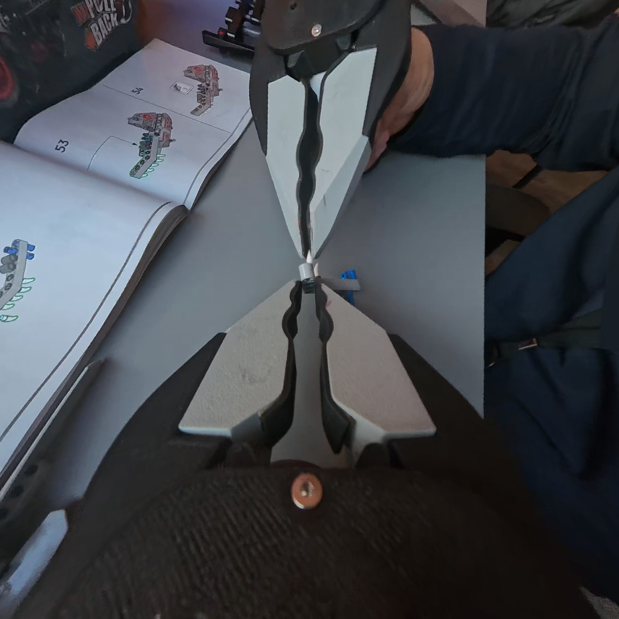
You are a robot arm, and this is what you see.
Compared with pixel 510,169, is pixel 181,291 farther from the camera? Write 1 for yes and 0 for no.
0

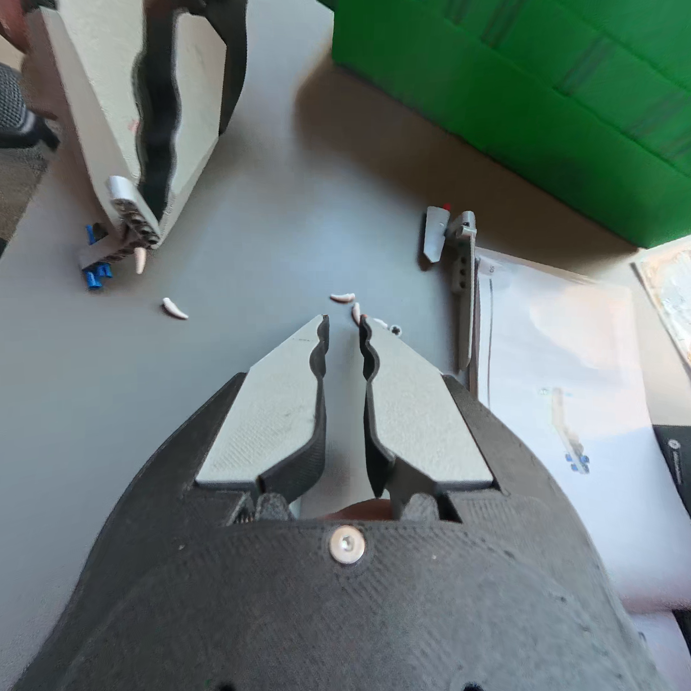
Compared with pixel 570,247, is pixel 452,304 farther from the camera? Write 1 for yes and 0 for no.
0

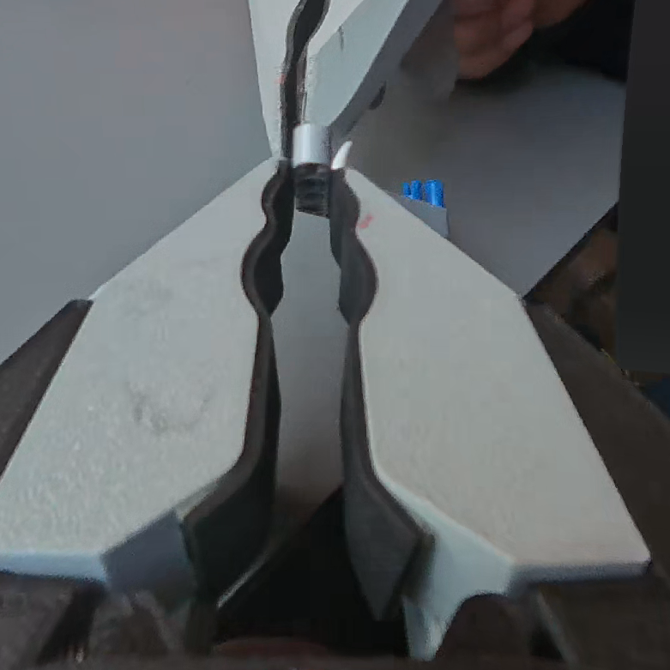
Compared with pixel 17,335, is pixel 187,285 farther from the camera? Write 1 for yes and 0 for no.
0

